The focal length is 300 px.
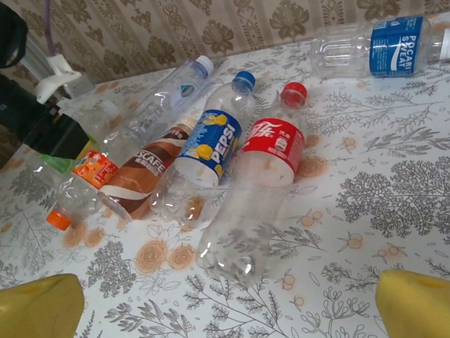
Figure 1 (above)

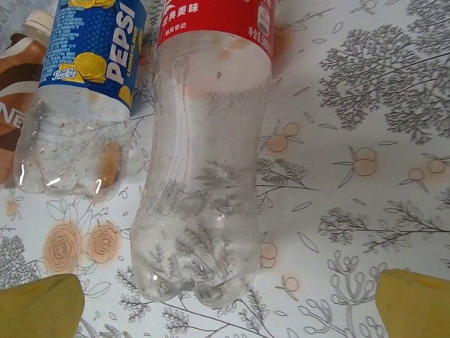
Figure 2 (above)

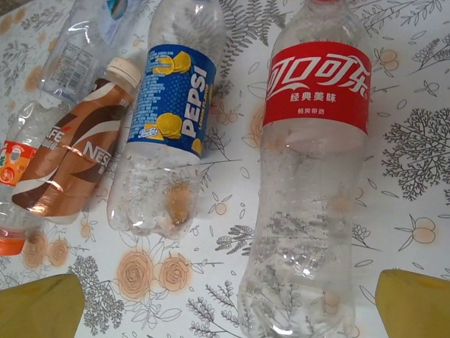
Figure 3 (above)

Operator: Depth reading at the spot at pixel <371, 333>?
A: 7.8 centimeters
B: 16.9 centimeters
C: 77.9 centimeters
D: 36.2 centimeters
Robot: B
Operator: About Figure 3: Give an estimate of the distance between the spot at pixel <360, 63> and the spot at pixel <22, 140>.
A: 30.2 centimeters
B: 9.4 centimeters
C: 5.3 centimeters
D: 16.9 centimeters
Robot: A
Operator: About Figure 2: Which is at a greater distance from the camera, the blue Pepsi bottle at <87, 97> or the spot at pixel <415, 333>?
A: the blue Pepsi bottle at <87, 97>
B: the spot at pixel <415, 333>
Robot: A
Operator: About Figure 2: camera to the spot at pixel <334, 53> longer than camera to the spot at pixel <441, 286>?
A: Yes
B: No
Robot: A
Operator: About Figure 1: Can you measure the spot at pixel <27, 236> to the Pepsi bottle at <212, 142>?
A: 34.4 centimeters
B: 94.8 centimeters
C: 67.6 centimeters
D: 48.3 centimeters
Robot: A
